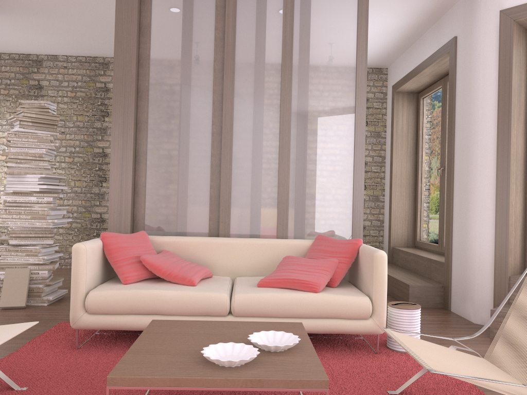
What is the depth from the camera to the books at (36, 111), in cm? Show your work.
Edges: (17, 112), (56, 113)
Physical size across the line of sight ~ 41.7 cm
Apparent size = sqrt((56 - 17)**2 + (113 - 112)**2) = 39 px
Focal length ~ 460 px
Depth = focal length * physical size / apparent size = 460 * 41.7 / 39 = 491.8 cm
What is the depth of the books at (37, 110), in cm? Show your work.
Edges: (22, 108), (56, 110)
Physical size across the line of sight ~ 35.8 cm
Apparent size = sqrt((56 - 22)**2 + (110 - 108)**2) = 34 px
Depth = focal length * physical size / apparent size = 460 * 35.8 / 34 = 484.4 cm
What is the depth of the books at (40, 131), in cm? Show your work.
Edges: (17, 129), (57, 131)
Physical size across the line of sight ~ 43.0 cm
Apparent size = sqrt((57 - 17)**2 + (131 - 129)**2) = 40 px
Depth = focal length * physical size / apparent size = 460 * 43.0 / 40 = 494.5 cm
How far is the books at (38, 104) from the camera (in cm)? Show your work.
Edges: (19, 102), (56, 105)
Physical size across the line of sight ~ 38.9 cm
Apparent size = sqrt((56 - 19)**2 + (105 - 102)**2) = 37 px
Depth = focal length * physical size / apparent size = 460 * 38.9 / 37 = 483.6 cm
